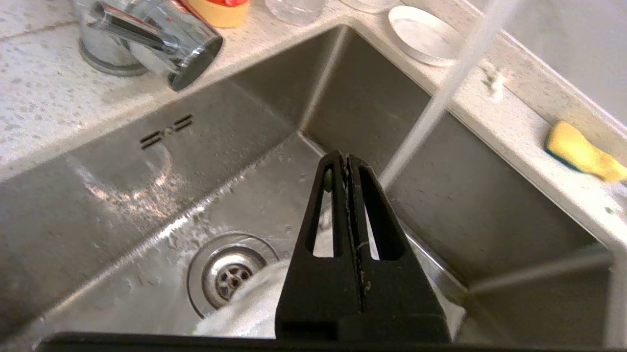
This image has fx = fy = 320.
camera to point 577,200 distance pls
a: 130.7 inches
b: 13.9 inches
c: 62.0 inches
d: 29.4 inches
b
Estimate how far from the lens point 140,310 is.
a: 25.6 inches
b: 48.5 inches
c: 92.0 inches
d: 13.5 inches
d
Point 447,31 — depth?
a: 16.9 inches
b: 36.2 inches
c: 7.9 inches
a
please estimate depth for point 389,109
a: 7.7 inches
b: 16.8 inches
b
